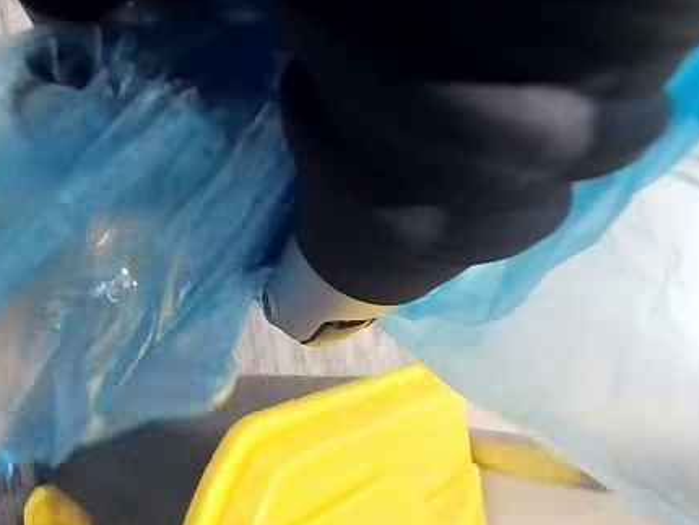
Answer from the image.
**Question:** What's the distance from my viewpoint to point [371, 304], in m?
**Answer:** 0.086

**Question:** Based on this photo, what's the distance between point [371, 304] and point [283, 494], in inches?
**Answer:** 10.5

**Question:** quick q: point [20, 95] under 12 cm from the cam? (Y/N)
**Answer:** Y

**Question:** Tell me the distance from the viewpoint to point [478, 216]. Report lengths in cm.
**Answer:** 6.5

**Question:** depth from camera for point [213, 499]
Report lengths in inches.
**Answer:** 11.5

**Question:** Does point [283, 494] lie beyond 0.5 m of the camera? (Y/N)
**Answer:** N

